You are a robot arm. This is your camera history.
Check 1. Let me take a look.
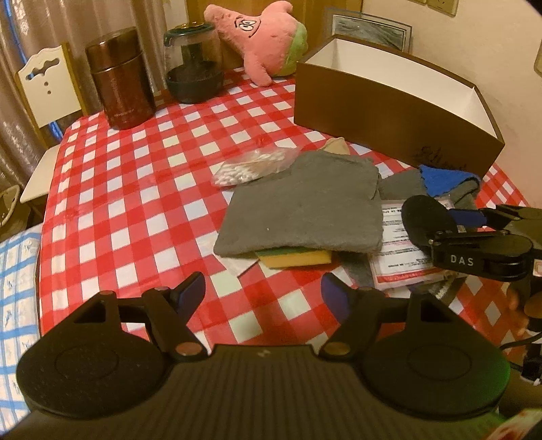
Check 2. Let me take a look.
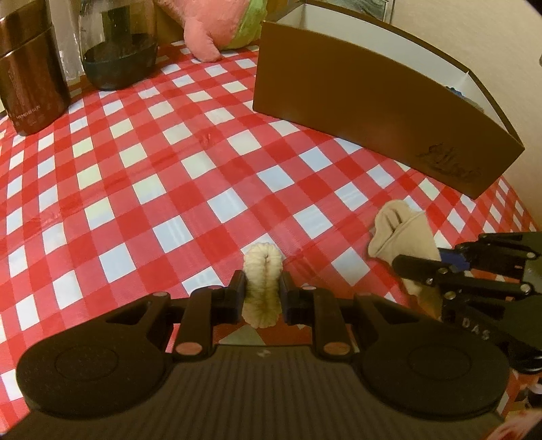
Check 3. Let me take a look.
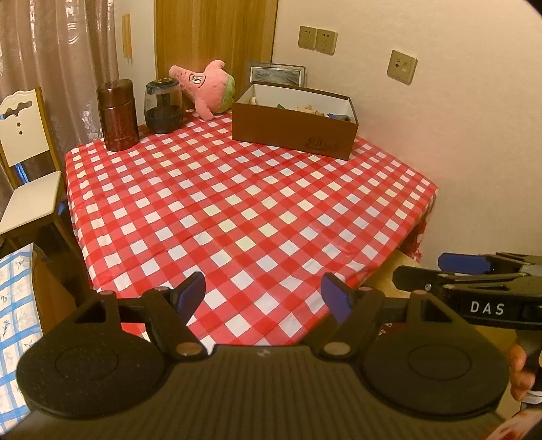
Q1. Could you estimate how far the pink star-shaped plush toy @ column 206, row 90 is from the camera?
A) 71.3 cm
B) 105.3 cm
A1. A)

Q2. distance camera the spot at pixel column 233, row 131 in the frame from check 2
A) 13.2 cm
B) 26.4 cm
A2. B)

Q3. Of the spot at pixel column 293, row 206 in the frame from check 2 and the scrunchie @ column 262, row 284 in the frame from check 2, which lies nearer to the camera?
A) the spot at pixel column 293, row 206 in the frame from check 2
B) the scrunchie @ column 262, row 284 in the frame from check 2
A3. B)

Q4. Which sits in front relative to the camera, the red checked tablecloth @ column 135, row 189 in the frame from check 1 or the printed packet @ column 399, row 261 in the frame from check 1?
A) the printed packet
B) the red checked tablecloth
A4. A)

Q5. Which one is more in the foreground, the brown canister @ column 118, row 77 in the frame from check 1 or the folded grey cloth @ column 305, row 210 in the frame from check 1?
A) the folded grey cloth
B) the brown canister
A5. A)

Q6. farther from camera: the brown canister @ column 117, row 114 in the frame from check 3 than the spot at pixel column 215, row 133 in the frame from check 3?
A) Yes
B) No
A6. B)

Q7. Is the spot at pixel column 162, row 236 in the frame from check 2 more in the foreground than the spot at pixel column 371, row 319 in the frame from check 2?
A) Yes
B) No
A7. B)

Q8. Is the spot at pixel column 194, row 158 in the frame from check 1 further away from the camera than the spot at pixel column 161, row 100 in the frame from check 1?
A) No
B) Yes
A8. A)

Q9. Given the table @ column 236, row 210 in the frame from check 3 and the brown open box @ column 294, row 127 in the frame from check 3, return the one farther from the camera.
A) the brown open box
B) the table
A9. A)

